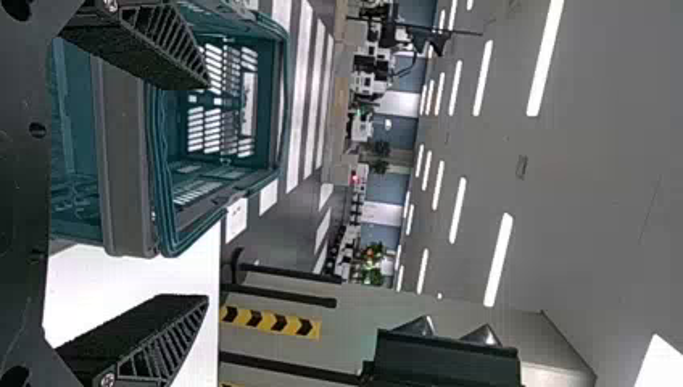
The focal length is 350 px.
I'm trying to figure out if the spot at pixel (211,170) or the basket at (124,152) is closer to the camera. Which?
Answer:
The basket at (124,152).
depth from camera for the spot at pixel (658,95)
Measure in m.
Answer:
2.15 meters.
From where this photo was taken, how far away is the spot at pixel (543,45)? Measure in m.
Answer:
3.76 meters.
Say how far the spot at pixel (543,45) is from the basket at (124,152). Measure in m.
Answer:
4.51 meters.
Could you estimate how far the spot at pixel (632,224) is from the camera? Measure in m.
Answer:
2.21 meters.
